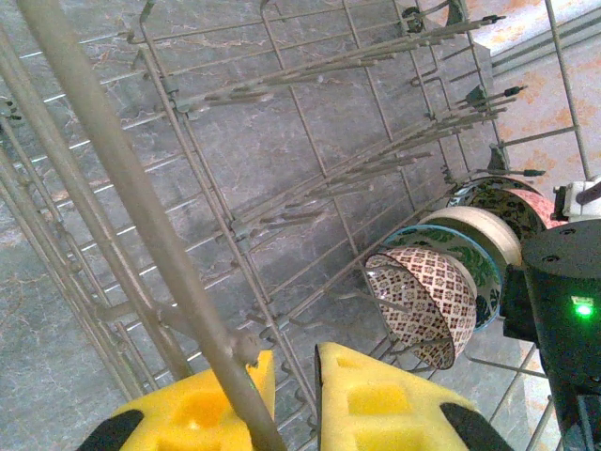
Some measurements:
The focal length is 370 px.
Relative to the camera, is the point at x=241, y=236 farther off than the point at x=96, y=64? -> yes
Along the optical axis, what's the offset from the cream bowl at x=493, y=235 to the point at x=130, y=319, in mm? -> around -54 mm
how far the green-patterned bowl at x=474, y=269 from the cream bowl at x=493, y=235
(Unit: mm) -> around 41 mm
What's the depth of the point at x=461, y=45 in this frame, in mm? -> around 589 mm
